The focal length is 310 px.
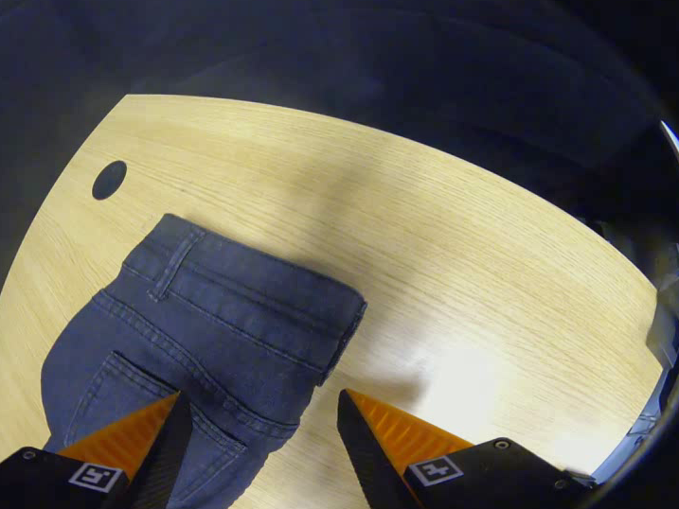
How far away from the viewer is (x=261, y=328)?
0.602ft

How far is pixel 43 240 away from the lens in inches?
9.24

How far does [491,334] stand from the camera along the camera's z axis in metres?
0.18

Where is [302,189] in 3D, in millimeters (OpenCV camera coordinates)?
(-27, -57, 229)

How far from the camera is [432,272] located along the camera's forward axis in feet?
0.65

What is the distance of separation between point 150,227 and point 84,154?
205mm

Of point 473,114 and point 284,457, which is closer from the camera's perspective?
point 284,457

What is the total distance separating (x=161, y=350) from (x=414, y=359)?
0.566 ft

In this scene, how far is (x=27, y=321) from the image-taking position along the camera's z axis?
200 millimetres

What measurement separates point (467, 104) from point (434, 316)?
25.78 inches

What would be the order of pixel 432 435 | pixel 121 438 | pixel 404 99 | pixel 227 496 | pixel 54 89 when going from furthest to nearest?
pixel 404 99 → pixel 54 89 → pixel 227 496 → pixel 432 435 → pixel 121 438

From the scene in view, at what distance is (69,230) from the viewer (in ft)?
0.77

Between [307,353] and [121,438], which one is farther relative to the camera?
[307,353]

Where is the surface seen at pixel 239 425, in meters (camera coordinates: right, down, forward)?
(-0.056, 0.122, 0.155)

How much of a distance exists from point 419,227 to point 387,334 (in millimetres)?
85

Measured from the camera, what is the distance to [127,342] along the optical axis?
177 mm

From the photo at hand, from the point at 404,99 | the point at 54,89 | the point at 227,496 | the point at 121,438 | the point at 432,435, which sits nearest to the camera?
the point at 121,438

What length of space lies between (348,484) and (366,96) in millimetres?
707

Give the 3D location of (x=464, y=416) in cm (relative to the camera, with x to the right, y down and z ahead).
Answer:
(9.3, 11.6, 16.4)

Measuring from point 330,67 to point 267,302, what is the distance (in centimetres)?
52.6

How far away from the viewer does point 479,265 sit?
19.8cm

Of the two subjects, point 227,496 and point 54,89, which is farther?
point 54,89

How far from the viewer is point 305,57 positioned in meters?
0.43
